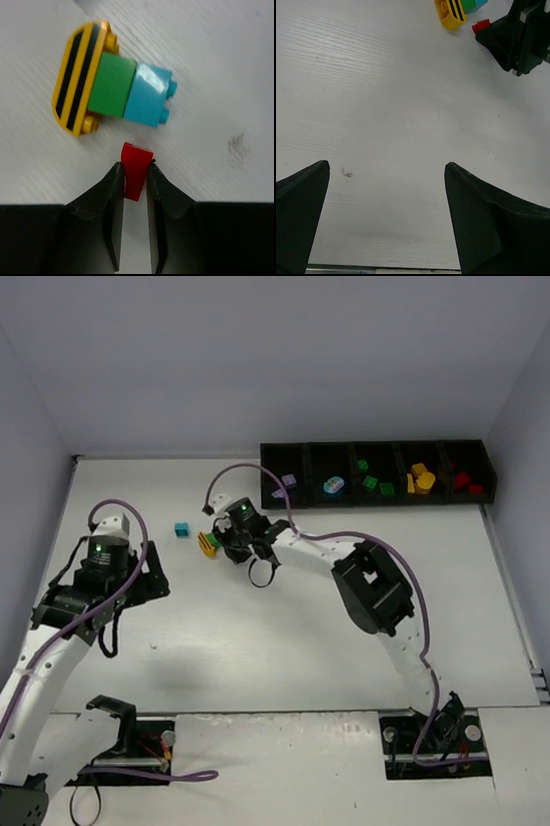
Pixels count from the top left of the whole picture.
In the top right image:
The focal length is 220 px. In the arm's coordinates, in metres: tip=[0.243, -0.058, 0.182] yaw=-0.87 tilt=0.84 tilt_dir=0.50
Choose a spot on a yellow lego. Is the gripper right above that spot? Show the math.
Yellow lego: at (450, 11)
Spot straight below the gripper: (363, 144)
Error right in the image ≈ 0.109 m
Error up in the image ≈ 0.176 m
Image right, in the arm's axes = (cos(yaw), sin(yaw)) = (cos(-0.87), sin(-0.87)) = (0.645, -0.764)
Image up, in the arm's axes = (-sin(yaw), cos(yaw)) = (0.764, 0.645)
Move = error right · image right + error up · image up = 0.109 · (0.645, -0.764) + 0.176 · (0.764, 0.645) = (0.205, 0.030) m
Goal = tip + move = (0.243, -0.058) + (0.205, 0.030) = (0.448, -0.028) m
Distance to move = √(0.205² + 0.030²) = 0.207 m
Lined up (within 0.02 m)? 0.207 ≥ 0.02, so no
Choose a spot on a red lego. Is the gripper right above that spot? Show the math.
Red lego: at (480, 26)
Spot straight below the gripper: (363, 144)
Error right in the image ≈ 0.163 m
Error up in the image ≈ 0.166 m
Image right, in the arm's axes = (cos(yaw), sin(yaw)) = (cos(-0.87), sin(-0.87)) = (0.645, -0.764)
Image up, in the arm's axes = (-sin(yaw), cos(yaw)) = (0.764, 0.645)
Move = error right · image right + error up · image up = 0.163 · (0.645, -0.764) + 0.166 · (0.764, 0.645) = (0.232, -0.017) m
Goal = tip + move = (0.243, -0.058) + (0.232, -0.017) = (0.475, -0.075) m
Distance to move = √(0.232² + (-0.017)²) = 0.233 m
Lined up (within 0.02 m)? 0.233 ≥ 0.02, so no
